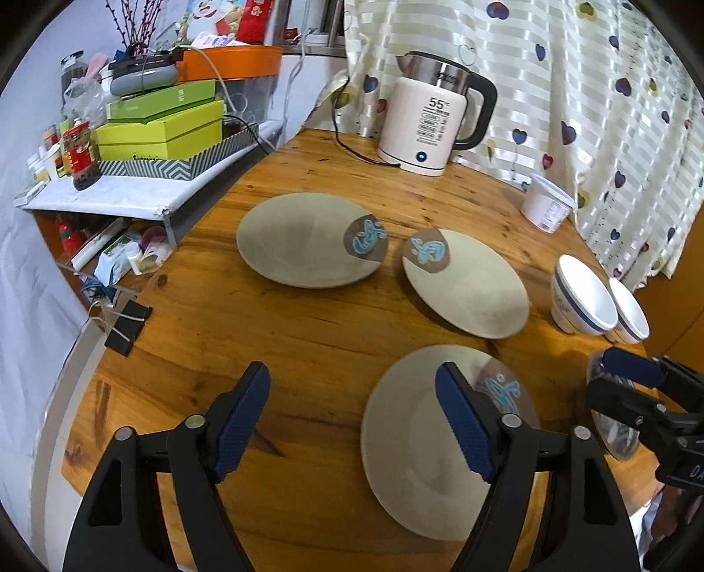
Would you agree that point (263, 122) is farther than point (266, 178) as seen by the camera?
Yes

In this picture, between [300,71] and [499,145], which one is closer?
[300,71]

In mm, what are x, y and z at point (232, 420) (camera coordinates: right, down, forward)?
(-37, 40, 73)

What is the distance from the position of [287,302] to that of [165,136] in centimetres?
33.9

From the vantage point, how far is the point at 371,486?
0.420ft

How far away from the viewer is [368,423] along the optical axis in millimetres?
155

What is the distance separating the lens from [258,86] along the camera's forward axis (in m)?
0.48

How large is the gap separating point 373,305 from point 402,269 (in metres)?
0.06

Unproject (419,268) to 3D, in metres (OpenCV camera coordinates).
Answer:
(0.068, -0.026, 0.256)

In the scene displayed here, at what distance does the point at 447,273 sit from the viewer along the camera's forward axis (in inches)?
10.57

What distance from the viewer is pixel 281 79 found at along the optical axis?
1.741 feet

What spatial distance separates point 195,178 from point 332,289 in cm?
30.8

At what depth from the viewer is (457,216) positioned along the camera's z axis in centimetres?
37.9

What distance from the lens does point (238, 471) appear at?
0.431 feet

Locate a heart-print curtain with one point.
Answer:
(594, 110)

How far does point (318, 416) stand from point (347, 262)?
0.14m

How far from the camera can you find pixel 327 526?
0.12m

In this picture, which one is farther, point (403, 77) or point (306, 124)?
point (306, 124)
